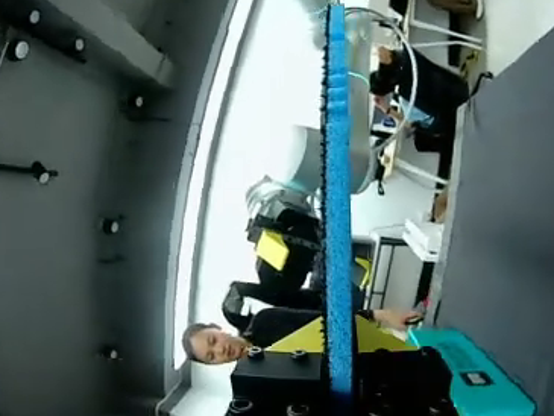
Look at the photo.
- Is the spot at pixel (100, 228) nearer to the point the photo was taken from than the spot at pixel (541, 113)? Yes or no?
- No
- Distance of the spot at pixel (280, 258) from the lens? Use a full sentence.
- The picture puts the spot at pixel (280, 258) at a depth of 0.29m.
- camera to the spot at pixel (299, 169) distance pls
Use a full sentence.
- From the lens, the spot at pixel (299, 169) is about 0.53m away.
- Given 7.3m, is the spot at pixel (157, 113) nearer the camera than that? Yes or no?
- Yes
